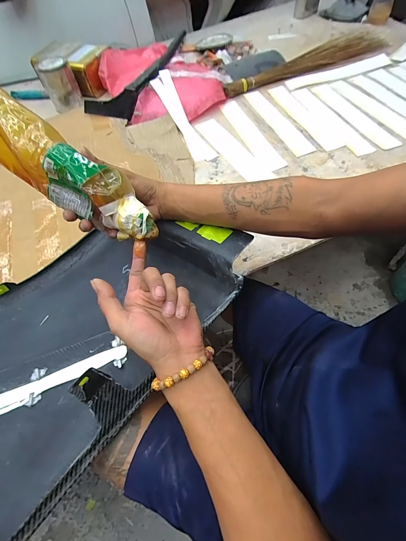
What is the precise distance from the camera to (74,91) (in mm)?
914

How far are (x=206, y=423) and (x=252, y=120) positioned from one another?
0.86 m

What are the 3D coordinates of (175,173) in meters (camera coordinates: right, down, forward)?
(-0.075, -0.265, 0.721)

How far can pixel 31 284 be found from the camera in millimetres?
514

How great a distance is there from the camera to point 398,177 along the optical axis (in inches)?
10.11

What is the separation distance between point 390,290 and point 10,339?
130.1cm

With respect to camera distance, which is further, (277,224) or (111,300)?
(277,224)

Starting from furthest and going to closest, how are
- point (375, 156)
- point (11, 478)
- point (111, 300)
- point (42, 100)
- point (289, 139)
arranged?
point (42, 100) > point (289, 139) > point (375, 156) > point (11, 478) > point (111, 300)

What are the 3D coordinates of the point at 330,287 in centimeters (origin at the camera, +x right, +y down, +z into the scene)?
(53.5, 7.0, 111.4)

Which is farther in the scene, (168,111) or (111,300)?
(168,111)

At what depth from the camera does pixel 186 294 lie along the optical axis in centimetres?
29.0

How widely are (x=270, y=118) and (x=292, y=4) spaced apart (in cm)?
89.5

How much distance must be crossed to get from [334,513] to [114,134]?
93.0cm

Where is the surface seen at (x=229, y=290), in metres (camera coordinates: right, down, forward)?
(0.042, 0.032, 0.425)

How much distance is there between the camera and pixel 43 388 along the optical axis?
385 millimetres

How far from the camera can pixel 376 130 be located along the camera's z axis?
0.74 meters

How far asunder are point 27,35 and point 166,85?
82.8 cm

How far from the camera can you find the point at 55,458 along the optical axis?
33.0cm

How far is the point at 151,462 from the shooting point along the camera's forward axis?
33.1 centimetres

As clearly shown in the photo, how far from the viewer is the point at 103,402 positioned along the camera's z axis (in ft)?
1.12

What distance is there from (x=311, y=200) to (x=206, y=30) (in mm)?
1230

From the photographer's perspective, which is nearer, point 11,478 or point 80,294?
point 11,478

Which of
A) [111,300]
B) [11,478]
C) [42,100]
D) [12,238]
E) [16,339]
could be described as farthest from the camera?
[42,100]
